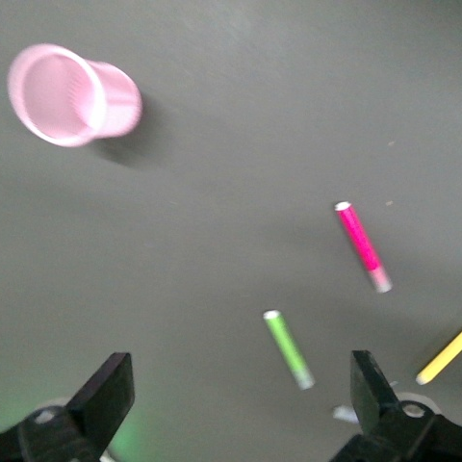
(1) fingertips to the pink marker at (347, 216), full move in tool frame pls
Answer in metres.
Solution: Go 0.109 m to the right, 0.060 m up and 0.301 m forward.
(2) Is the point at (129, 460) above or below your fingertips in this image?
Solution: The point at (129, 460) appears below the fingertips in the image.
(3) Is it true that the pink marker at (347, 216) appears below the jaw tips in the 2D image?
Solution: No.
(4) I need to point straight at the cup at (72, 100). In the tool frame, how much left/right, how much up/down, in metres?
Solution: Aligning the claw with the cup at (72, 100) in the tool frame takes 0.220 m to the left and 0.197 m up.
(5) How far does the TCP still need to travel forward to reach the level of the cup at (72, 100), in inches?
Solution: 11.5 in from the fingertips.
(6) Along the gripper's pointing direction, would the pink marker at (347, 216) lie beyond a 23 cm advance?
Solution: yes
